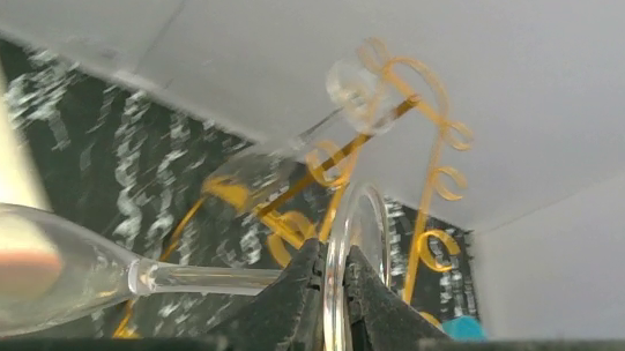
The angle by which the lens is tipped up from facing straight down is 48°.
